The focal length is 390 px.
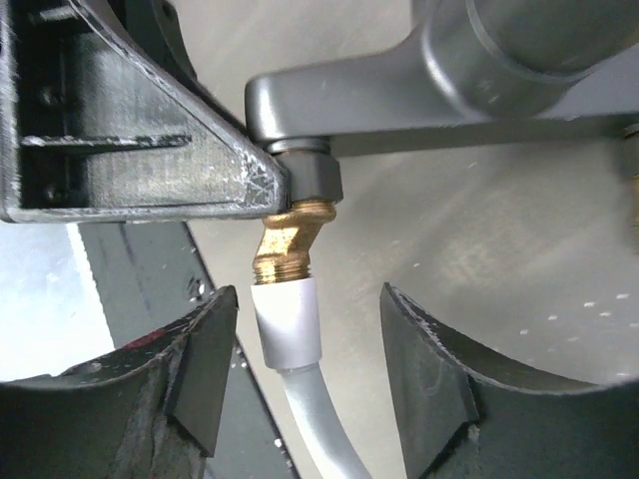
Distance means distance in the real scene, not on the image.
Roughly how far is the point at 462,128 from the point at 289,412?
7.65 inches

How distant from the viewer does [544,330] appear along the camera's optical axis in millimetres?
178

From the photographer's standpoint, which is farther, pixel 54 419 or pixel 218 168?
pixel 218 168

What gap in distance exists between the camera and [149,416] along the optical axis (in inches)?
2.69

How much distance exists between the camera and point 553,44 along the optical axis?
0.303ft

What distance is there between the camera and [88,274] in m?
0.351

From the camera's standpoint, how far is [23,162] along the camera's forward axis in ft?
0.372

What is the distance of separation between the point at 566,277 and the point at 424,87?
0.116m

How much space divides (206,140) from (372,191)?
0.128 metres

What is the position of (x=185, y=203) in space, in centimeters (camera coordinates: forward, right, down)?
(11.7, -4.0, -1.2)

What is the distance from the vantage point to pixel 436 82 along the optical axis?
0.400ft

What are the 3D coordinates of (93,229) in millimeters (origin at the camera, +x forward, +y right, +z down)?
(353, -206, -13)

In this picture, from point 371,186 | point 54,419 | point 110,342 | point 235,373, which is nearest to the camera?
point 54,419

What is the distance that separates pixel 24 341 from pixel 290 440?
1.063 ft

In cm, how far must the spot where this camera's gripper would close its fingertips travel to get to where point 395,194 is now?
9.7

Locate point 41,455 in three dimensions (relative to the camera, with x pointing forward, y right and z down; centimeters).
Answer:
(4.7, -3.3, 2.6)

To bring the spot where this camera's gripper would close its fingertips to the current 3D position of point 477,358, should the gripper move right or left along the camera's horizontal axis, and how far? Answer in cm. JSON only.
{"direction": "right", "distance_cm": 3.7}

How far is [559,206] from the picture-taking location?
18.0 cm

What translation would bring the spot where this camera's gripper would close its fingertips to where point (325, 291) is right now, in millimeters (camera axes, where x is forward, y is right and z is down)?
(88, 8, 9)

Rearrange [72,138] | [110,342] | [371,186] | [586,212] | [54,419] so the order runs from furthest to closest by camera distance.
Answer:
[110,342] → [371,186] → [586,212] → [72,138] → [54,419]

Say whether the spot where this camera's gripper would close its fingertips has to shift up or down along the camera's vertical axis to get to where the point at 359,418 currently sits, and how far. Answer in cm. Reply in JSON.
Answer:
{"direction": "down", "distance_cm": 7.9}

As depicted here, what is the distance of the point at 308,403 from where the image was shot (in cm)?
12.7

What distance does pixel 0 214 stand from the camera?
0.112 metres

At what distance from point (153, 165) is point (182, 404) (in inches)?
2.81

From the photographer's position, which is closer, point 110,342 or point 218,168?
point 218,168

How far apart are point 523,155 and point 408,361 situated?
135 mm

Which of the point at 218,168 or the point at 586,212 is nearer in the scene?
the point at 218,168
